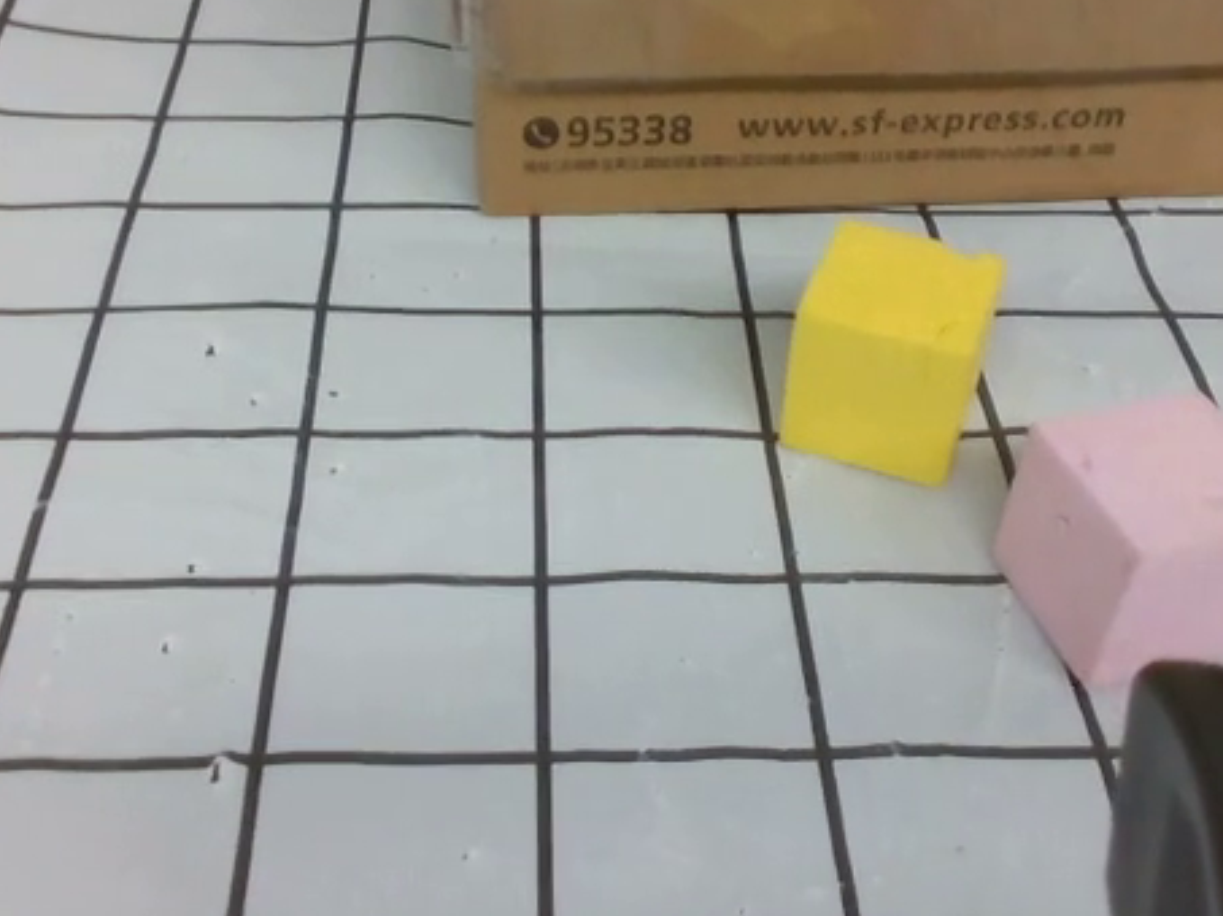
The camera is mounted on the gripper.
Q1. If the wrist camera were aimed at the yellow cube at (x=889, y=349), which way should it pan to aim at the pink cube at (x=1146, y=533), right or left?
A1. Right.

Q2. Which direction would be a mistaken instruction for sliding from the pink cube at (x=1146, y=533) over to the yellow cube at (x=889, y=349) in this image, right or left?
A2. Right.

